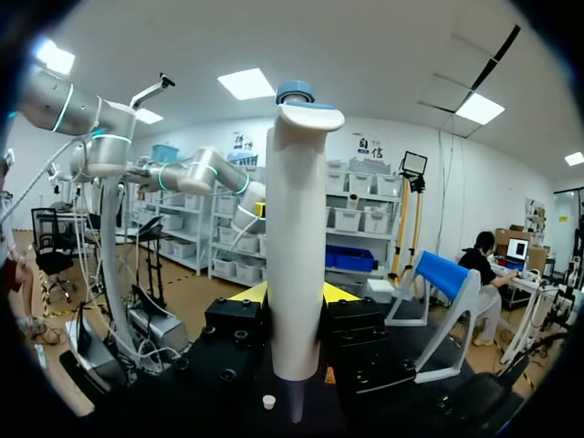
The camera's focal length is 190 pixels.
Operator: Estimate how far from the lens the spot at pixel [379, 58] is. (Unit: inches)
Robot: about 50.0 inches
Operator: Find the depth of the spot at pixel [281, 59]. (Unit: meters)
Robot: about 1.532 meters
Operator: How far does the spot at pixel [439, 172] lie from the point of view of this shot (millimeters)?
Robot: about 2216 millimeters
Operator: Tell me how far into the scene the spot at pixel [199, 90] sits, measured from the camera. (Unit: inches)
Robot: about 82.2 inches
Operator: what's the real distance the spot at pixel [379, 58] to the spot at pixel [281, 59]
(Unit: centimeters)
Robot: about 99.0 centimeters
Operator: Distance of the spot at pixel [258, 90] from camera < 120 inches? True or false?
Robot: true
